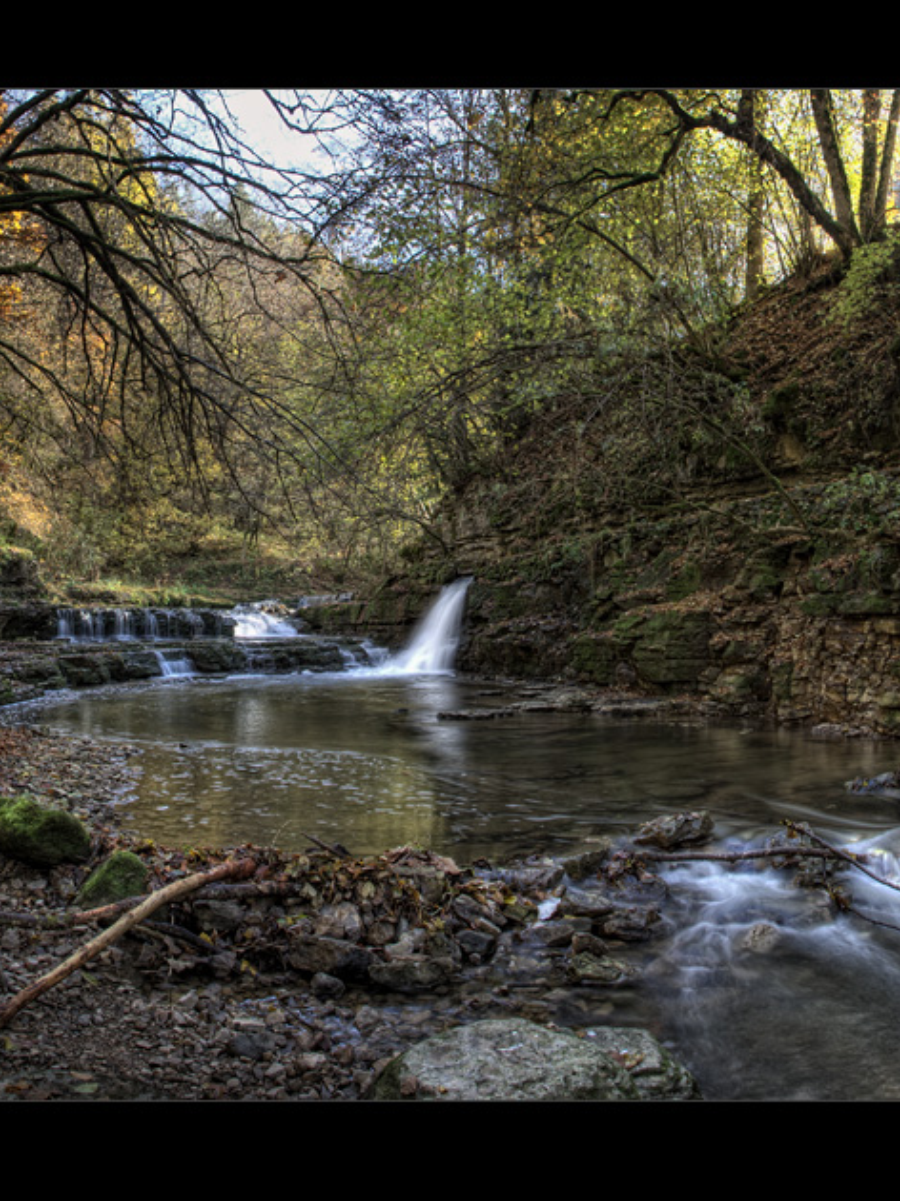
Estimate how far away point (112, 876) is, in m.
4.256
